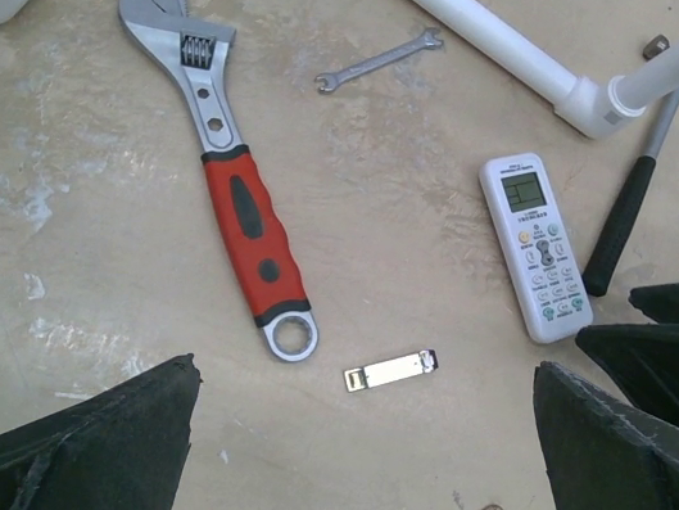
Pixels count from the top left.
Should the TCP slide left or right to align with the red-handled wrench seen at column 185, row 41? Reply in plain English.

In this image, the red-handled wrench seen at column 185, row 41 sits on the gripper's left.

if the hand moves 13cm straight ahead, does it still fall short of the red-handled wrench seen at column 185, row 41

yes

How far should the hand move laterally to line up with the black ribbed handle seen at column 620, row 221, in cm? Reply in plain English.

Measured left/right from the fingertips, the black ribbed handle seen at column 620, row 221 sits 17.8cm to the right.

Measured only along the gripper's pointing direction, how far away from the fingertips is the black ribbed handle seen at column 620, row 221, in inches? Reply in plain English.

Projected onto the approach axis, the distance from the fingertips to the black ribbed handle seen at column 620, row 221 comes to 9.0in.

